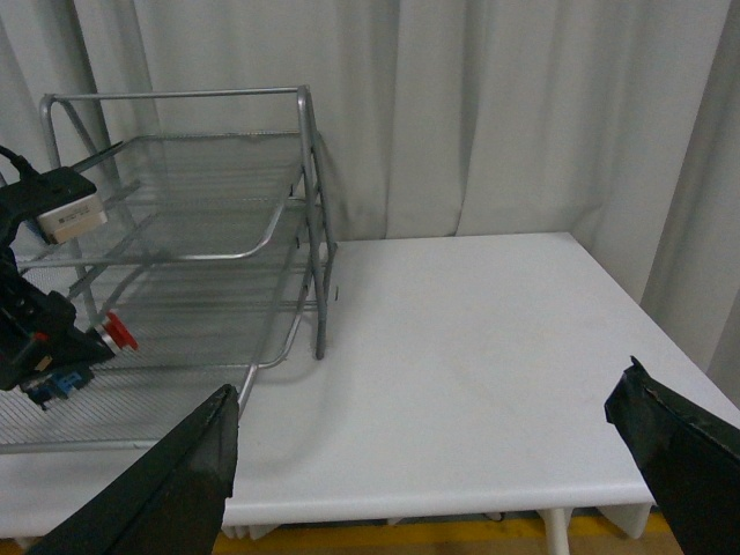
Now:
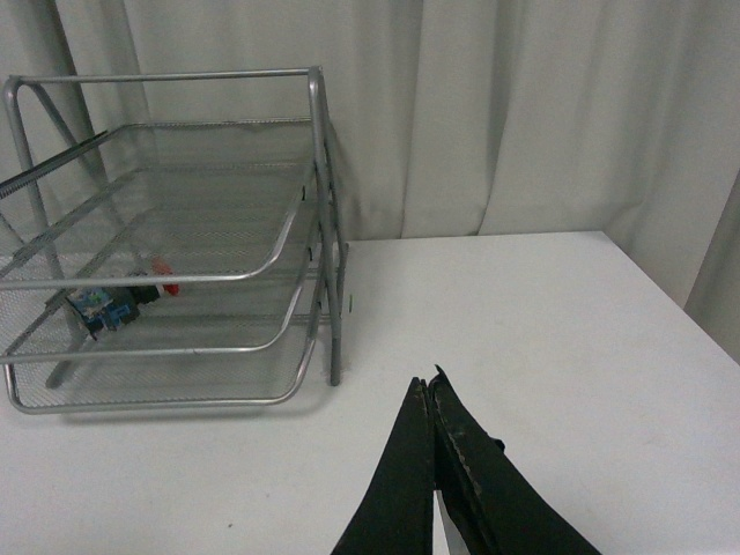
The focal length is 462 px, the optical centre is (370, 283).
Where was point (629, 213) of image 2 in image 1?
[591, 215]
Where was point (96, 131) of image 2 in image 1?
[113, 141]
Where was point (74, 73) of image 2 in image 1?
[95, 91]
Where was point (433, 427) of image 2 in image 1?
on the gripper
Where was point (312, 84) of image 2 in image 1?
[301, 101]
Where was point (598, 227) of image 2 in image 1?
[564, 228]
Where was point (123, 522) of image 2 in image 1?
hidden
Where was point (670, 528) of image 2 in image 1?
[594, 465]
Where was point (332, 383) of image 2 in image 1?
[317, 357]
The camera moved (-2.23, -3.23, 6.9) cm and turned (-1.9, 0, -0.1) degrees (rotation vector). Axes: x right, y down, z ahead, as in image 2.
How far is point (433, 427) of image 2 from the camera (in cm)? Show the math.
Match in image 1: it moves with the camera, so can't triangulate
Depth ≈ 8.1 cm
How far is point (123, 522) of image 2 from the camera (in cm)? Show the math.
Match in image 1: hidden, so can't triangulate
Depth ≈ 33.8 cm
